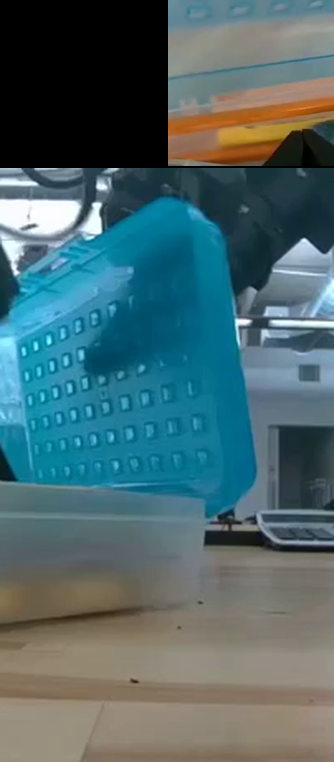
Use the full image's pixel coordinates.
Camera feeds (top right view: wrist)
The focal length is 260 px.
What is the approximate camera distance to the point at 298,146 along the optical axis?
0.278 ft

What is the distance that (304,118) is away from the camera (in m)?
0.156

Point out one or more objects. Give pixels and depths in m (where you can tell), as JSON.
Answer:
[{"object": "orange pencil", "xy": [273, 113], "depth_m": 0.153}, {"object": "lid", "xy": [257, 20]}]

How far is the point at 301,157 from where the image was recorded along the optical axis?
77 millimetres

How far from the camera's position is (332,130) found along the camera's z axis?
15.4 centimetres

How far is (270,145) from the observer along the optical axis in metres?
0.149
